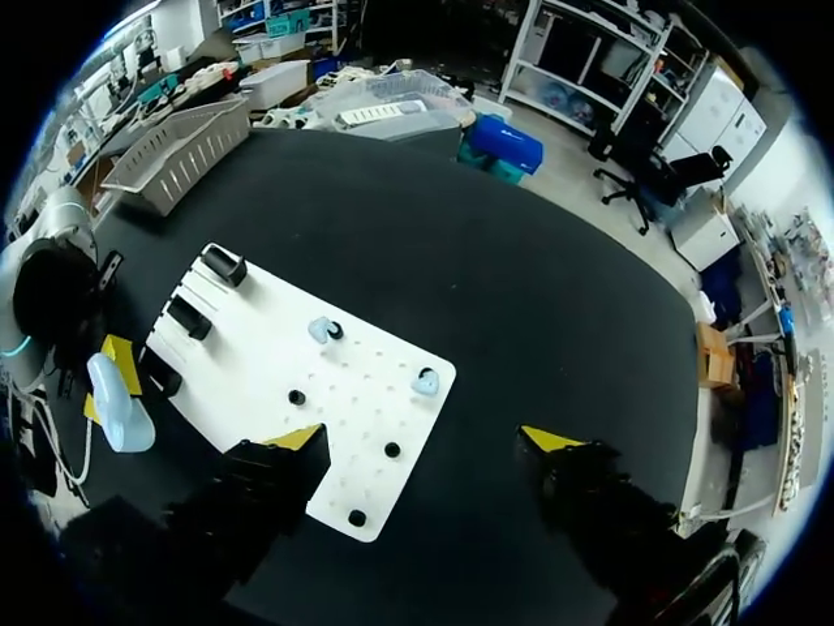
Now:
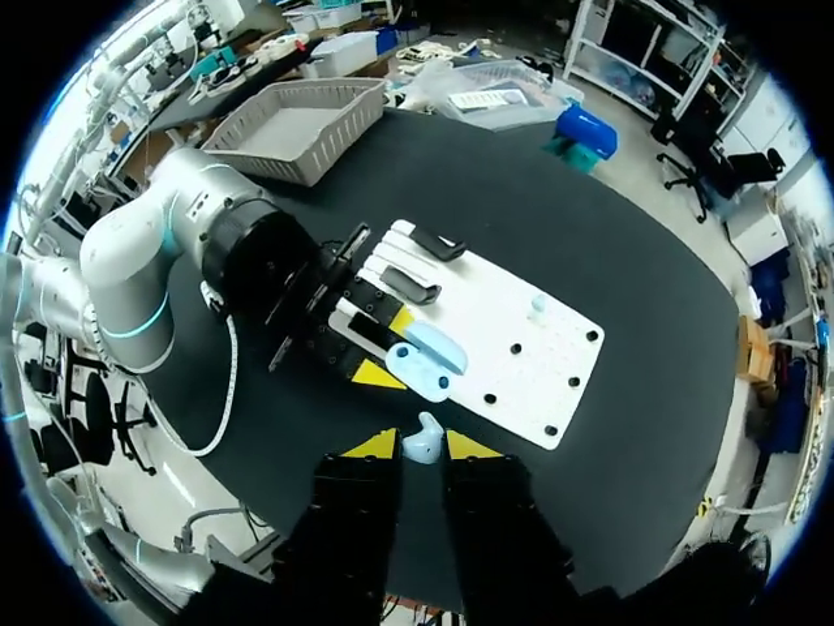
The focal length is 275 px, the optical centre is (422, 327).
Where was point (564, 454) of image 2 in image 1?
[397, 545]
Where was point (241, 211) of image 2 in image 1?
moved
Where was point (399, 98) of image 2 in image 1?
[300, 122]
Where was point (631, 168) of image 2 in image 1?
[566, 188]
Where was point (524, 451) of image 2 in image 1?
[330, 536]
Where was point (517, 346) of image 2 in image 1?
[297, 394]
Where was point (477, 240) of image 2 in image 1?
[282, 257]
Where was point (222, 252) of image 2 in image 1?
moved
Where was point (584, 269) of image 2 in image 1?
[429, 278]
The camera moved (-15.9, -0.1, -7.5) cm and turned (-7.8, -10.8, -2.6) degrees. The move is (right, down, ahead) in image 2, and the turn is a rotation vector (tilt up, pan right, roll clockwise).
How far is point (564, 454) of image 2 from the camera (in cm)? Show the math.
Same point in image 1: (397, 545)
Lens distortion: too large to triangulate
Depth by eye ≈ 26.4 cm
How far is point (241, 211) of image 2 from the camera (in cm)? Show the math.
Same point in image 1: it moved, so can't triangulate
Depth by eye ≈ 12.1 cm
